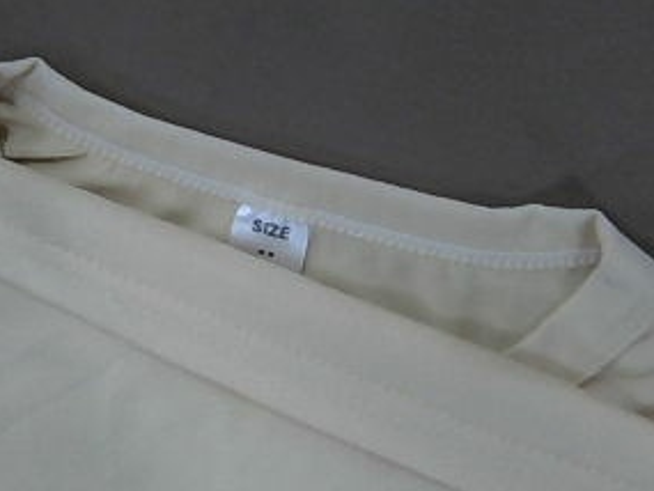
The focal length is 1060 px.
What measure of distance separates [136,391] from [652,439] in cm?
13.7

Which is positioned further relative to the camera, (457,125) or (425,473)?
(425,473)

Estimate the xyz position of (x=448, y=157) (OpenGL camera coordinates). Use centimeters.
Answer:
(3.0, 2.2, -26.6)

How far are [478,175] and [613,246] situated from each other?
1.46 inches

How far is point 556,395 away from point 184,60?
0.128 metres

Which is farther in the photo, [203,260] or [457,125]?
[203,260]

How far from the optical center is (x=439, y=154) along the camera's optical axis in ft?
0.873

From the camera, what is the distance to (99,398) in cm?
30.1

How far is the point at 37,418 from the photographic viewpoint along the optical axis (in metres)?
0.307

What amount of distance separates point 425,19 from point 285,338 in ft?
0.301

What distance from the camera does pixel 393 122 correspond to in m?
0.266

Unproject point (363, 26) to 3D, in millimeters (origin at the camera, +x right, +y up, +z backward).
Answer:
(9, 54, -260)

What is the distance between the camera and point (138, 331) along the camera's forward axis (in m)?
0.293

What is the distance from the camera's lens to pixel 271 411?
0.293 metres

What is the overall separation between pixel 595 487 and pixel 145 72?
158 millimetres

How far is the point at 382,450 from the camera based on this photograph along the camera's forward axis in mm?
289

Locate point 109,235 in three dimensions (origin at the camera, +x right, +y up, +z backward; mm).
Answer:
(-59, 3, -287)

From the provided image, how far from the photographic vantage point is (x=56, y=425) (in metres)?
0.306

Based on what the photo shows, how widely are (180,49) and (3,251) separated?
0.254 ft

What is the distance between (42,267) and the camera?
0.293 m
